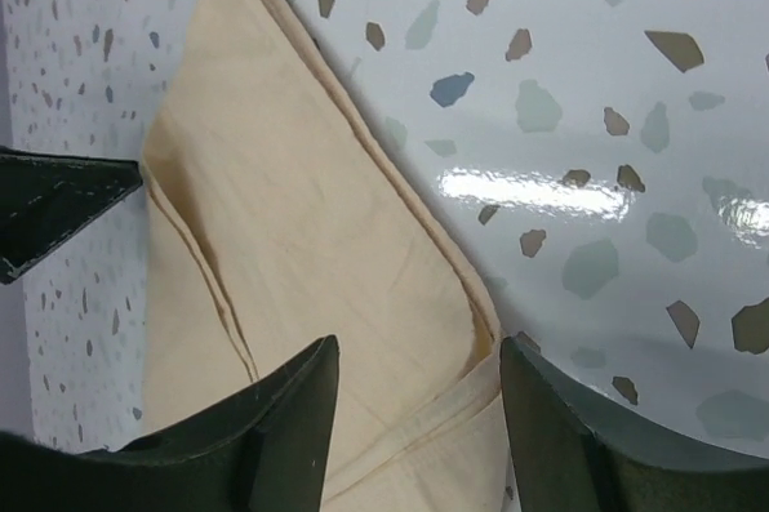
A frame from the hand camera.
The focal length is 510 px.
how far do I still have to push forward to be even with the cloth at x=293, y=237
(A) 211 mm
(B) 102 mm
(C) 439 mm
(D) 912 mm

(B) 102 mm

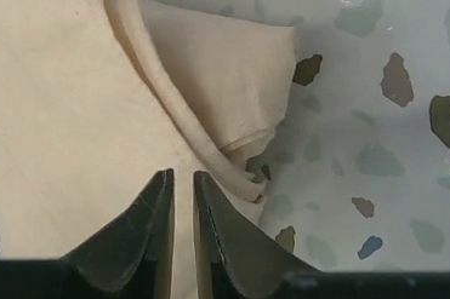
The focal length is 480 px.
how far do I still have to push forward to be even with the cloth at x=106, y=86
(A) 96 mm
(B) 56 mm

(B) 56 mm

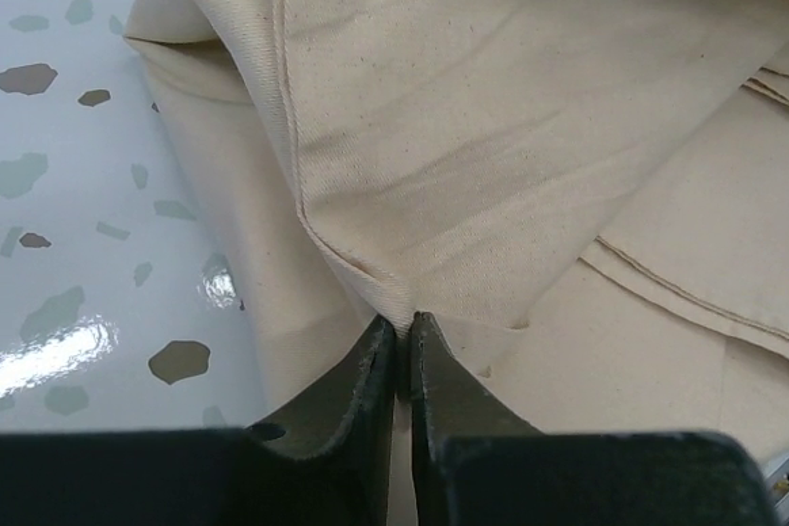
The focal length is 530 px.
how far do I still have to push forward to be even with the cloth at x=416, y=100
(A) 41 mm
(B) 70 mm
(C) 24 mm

(A) 41 mm

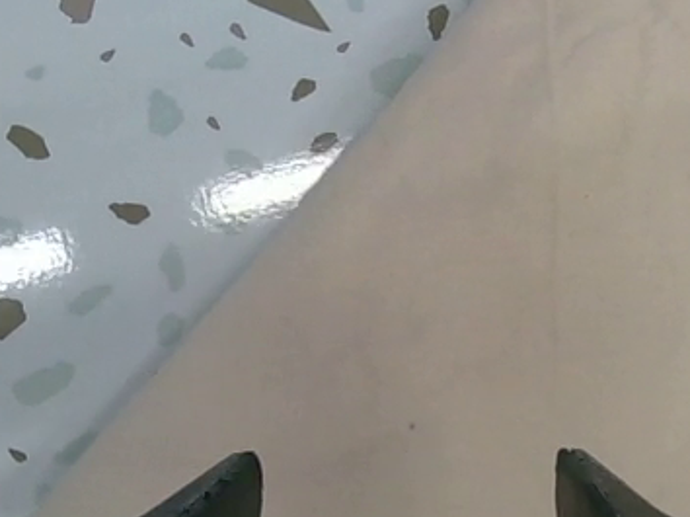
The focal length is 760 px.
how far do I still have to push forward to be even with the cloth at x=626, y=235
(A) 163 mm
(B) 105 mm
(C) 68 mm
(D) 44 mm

(B) 105 mm

